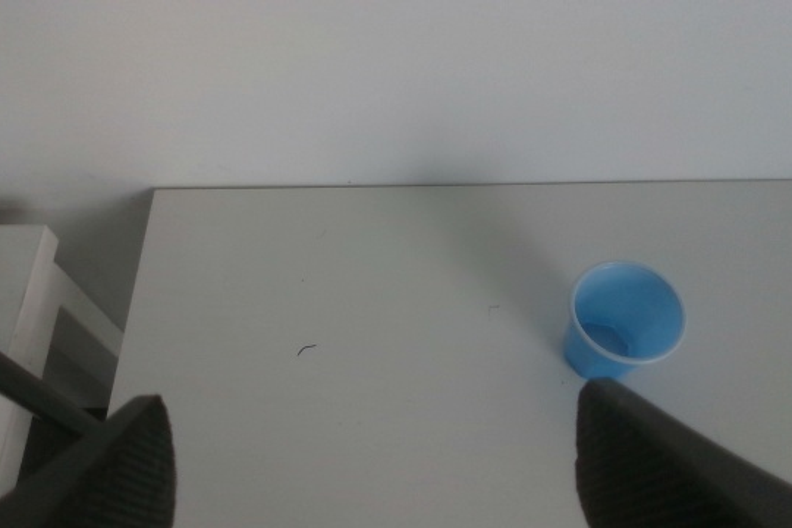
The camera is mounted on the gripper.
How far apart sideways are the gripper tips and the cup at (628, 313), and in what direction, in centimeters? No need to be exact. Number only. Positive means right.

+19

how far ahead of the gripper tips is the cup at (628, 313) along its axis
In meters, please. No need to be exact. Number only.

0.33

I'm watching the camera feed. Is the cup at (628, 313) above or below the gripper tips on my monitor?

above

